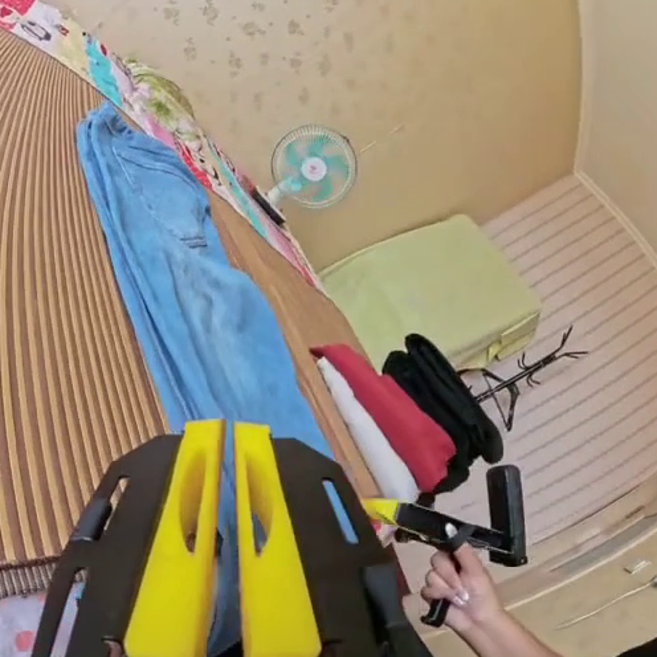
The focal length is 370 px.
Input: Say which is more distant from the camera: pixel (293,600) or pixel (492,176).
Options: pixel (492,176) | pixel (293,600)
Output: pixel (492,176)
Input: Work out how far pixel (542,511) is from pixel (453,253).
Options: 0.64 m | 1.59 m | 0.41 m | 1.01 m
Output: 1.59 m
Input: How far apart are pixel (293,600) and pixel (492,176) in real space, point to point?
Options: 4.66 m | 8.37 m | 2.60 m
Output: 2.60 m
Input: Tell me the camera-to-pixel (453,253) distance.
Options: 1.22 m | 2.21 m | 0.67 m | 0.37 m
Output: 2.21 m
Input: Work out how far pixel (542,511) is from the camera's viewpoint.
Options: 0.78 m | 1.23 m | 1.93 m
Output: 1.93 m
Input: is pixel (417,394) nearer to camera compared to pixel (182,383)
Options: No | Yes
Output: No
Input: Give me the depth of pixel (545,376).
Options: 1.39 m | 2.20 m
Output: 2.20 m
